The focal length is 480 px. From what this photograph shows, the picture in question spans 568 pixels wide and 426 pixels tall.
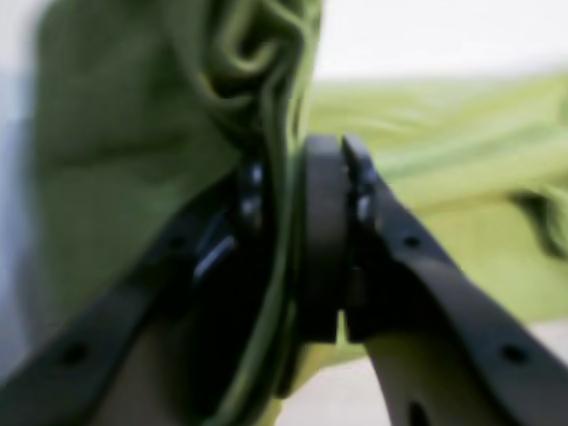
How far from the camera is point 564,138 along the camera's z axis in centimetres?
28.6

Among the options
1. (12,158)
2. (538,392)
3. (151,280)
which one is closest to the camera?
(538,392)

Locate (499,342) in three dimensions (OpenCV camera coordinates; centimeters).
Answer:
(2.9, 1.7, 6.4)

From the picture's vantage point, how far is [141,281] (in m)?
0.079

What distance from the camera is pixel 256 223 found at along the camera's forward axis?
9.7cm

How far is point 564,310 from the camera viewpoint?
296 millimetres

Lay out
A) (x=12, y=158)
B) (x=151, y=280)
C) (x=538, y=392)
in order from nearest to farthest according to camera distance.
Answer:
(x=538, y=392), (x=151, y=280), (x=12, y=158)

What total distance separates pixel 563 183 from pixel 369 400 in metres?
0.174

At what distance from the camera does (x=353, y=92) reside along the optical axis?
0.263 meters

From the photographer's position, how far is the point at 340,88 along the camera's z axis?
262mm

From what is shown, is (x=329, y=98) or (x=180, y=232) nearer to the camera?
(x=180, y=232)

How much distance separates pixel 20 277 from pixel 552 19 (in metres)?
0.333

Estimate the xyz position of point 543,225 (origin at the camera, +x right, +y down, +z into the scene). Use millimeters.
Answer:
(160, 8, 292)

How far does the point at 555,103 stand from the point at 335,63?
0.143 m

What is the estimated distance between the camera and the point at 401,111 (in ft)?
0.884

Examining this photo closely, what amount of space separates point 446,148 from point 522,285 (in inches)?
3.81

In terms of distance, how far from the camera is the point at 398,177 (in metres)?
0.263

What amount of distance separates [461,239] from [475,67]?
4.06 inches

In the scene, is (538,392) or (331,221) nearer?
(538,392)

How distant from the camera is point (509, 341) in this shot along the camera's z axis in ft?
0.213

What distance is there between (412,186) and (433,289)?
0.646ft

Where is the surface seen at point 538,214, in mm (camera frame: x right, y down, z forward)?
(156, 1, 291)

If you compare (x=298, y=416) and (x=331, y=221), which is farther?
(x=298, y=416)
